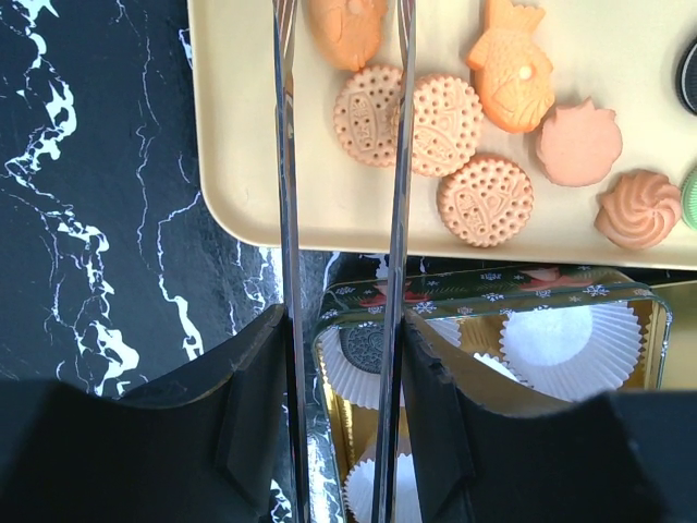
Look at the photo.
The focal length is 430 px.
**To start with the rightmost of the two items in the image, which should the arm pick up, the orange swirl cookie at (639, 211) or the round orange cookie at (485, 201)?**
the orange swirl cookie

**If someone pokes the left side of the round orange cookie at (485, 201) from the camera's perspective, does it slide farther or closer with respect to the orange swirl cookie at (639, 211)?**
closer

